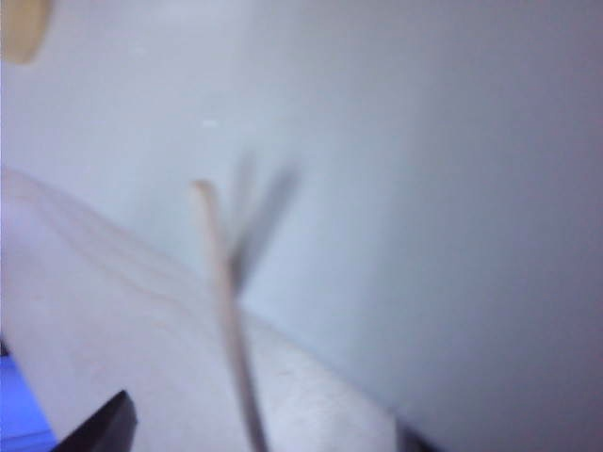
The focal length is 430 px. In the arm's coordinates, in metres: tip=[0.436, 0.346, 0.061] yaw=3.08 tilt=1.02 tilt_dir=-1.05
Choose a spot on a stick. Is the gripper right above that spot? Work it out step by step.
Stick: at (227, 311)
Going straight down, the gripper lands at: (347, 381)
Error right in the picture ≈ -0.062 m
Error up in the picture ≈ 0.020 m
Picture right, in the arm's axes = (cos(yaw), sin(yaw)) = (cos(3.08), sin(3.08)) = (-0.998, 0.062)
Picture up, in the arm's axes = (-sin(yaw), cos(yaw)) = (-0.062, -0.998)
Move = error right · picture right + error up · picture up = -0.062 · (-0.998, 0.062) + 0.020 · (-0.062, -0.998) = (0.061, -0.024) m
Target = tip + move = (0.436, 0.346) + (0.061, -0.024) = (0.497, 0.322) m
Distance to move = √(0.061² + (-0.024)²) = 0.066 m
Lined up (within 0.02 m)? 0.066 ≥ 0.02, so no
